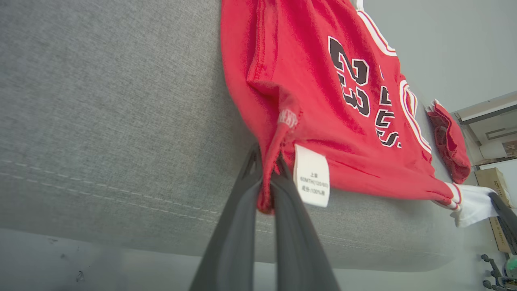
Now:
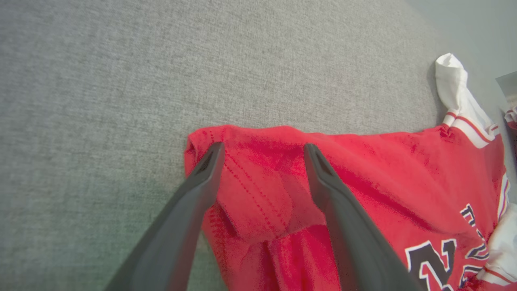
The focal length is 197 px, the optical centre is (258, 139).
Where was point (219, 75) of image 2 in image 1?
out of view
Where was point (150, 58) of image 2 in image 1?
out of view
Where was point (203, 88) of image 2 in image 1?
out of view
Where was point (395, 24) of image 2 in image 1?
out of view
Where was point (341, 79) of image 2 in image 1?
out of view
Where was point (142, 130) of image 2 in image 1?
out of view
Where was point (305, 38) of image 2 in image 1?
out of view
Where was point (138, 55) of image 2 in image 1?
out of view
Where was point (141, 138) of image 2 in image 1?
out of view
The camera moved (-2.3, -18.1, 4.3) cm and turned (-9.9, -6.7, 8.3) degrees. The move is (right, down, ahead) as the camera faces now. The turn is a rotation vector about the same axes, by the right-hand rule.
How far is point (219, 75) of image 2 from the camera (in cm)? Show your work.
Match in image 1: out of view, so can't triangulate
Estimated depth ≈ 11.7 cm
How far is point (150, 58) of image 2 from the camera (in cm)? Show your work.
Match in image 1: out of view, so can't triangulate
Estimated depth ≈ 10.4 cm
